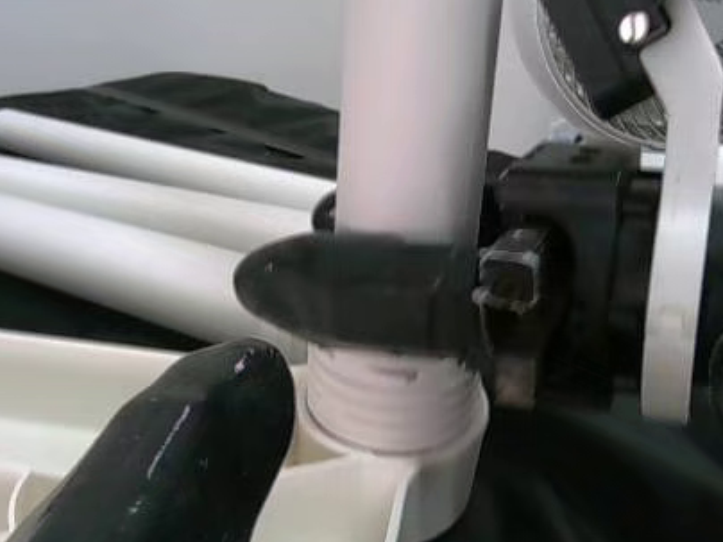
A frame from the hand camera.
Q: How far is the spot at pixel [457, 135] from the spot at pixel [142, 294]?
[A] 60.5 centimetres [B] 15.5 centimetres [C] 119.3 centimetres [D] 30.7 centimetres
A: B
Q: How far is the spot at pixel [489, 256] from the spot at pixel [568, 235]? Give it in centimetres.
A: 1.9 centimetres
Q: How far is the spot at pixel [65, 281] from the spot at pixel [385, 465]?
[A] 25.5 centimetres [B] 16.6 centimetres
A: B
Q: I wonder if the spot at pixel [142, 294] is further away from the camera than the spot at pixel [489, 256].
[A] Yes [B] No
A: A
Q: depth from camera for the spot at pixel [568, 235]
[A] 15.1 centimetres [B] 25.1 centimetres [C] 41.7 centimetres
A: A
Q: Could you estimate how far the spot at pixel [113, 376] is from the camera?
[A] 32.3 centimetres [B] 48.9 centimetres [C] 21.3 centimetres [D] 14.1 centimetres
A: C
Q: depth check: the spot at pixel [65, 281] vs the spot at pixel [385, 465], which is farther
[A] the spot at pixel [385, 465] [B] the spot at pixel [65, 281]
A: B
Q: distance camera the spot at pixel [457, 135]
[A] 16.0 centimetres [B] 9.6 centimetres
A: A
